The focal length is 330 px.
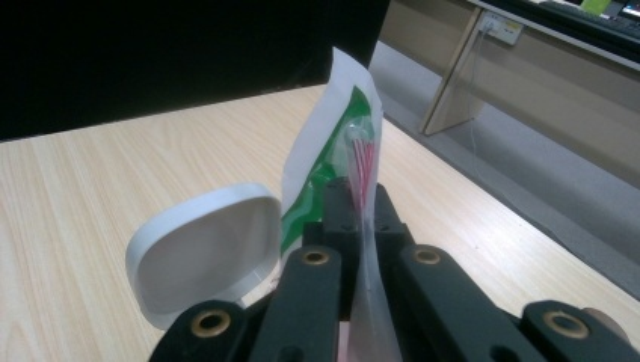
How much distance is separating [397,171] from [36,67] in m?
0.572

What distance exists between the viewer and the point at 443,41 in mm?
1513

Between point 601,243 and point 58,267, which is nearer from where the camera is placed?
point 58,267

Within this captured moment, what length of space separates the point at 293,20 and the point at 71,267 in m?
0.705

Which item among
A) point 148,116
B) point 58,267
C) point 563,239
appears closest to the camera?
point 58,267

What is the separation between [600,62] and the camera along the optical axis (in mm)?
1166

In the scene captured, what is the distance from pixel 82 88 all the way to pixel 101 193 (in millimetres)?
322

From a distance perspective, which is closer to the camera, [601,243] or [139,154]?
[139,154]

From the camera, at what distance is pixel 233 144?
45.1 centimetres

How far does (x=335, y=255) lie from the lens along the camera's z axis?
7.2 centimetres

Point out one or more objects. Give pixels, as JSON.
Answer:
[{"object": "printed packet", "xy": [332, 151]}]

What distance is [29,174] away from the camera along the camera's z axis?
1.135ft

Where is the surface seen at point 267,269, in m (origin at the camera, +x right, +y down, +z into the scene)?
(-0.030, 0.051, 0.190)

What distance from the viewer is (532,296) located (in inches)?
14.11

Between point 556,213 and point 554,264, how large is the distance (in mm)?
1450

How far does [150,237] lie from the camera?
123 millimetres

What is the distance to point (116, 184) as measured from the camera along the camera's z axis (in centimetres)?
35.9

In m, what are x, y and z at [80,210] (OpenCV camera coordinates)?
(-0.239, 0.030, 0.327)
